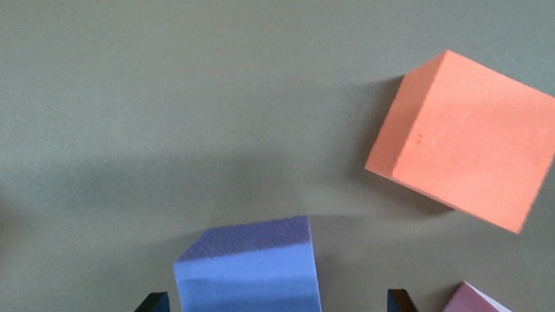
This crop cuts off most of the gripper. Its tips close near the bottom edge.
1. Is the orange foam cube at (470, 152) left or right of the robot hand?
right
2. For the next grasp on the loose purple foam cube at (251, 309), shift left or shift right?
left
